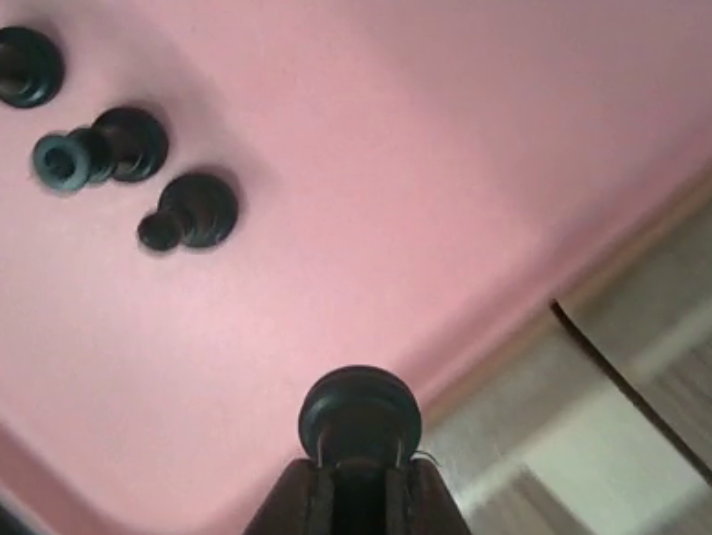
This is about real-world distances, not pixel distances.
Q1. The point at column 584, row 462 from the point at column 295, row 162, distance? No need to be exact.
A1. About 10 cm.

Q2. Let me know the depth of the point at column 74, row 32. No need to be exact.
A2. About 17 cm.

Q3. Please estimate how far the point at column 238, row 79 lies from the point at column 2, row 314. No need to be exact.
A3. About 9 cm.

